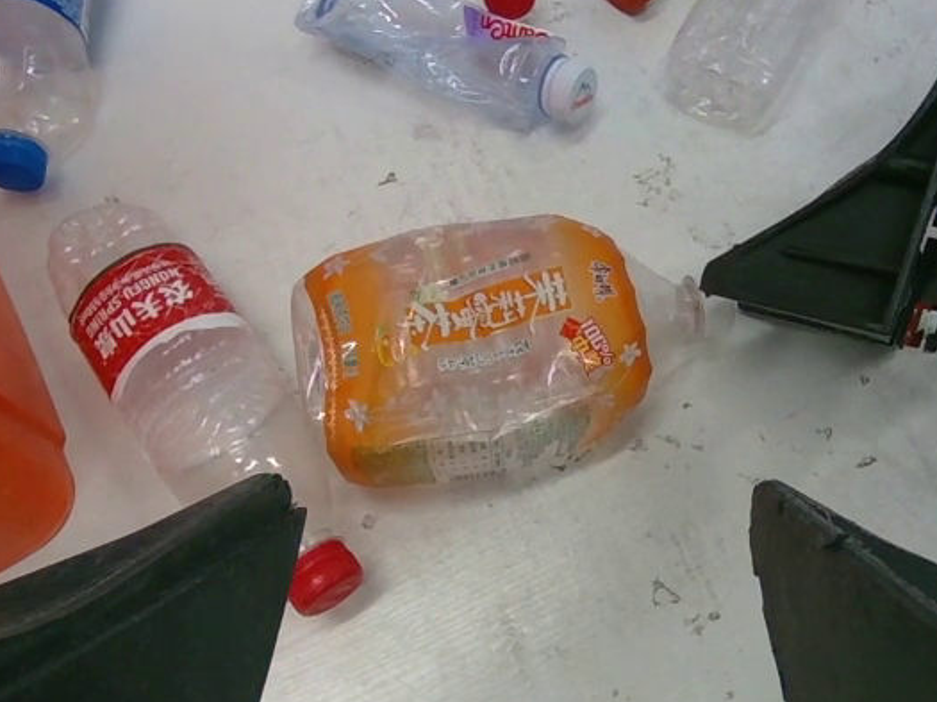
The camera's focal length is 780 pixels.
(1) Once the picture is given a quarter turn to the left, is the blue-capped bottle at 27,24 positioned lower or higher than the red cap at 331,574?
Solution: lower
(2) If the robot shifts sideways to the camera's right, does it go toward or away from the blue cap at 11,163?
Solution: away from
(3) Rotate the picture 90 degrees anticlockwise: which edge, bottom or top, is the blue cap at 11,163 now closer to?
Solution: bottom
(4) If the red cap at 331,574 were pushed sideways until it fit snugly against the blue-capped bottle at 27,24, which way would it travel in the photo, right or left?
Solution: left
